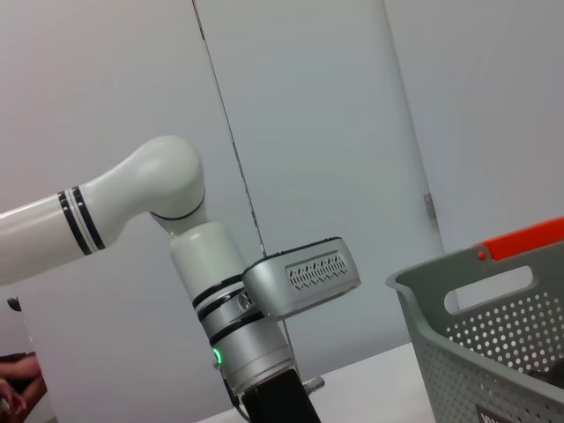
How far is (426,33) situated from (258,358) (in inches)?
23.21

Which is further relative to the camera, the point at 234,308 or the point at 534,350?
the point at 534,350

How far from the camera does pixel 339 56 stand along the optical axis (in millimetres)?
882

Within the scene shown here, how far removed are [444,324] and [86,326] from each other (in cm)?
59.3

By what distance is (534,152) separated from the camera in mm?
676

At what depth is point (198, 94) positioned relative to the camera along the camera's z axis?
871mm

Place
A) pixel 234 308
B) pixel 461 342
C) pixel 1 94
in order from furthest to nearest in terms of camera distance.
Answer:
pixel 1 94, pixel 461 342, pixel 234 308

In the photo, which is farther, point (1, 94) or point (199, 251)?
point (1, 94)

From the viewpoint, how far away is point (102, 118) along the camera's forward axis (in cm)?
86.2

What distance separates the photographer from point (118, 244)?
0.877 meters

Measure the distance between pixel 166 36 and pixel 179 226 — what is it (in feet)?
1.514

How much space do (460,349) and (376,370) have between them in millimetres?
418

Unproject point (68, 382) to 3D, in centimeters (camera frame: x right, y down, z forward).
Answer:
(-36.4, 28.2, 89.3)

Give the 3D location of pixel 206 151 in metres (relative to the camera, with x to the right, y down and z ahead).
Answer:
(-0.134, -0.102, 0.878)

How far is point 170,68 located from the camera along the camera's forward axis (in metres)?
0.865

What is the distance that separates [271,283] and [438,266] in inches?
8.47

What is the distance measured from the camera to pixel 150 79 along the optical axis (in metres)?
0.864

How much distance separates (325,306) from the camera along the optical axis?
913 mm

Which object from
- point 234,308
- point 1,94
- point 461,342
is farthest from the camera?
point 1,94

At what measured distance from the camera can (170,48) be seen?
0.863m

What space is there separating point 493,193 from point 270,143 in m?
0.354

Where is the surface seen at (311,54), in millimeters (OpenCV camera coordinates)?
(39, -261, 879)

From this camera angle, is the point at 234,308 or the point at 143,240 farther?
the point at 143,240
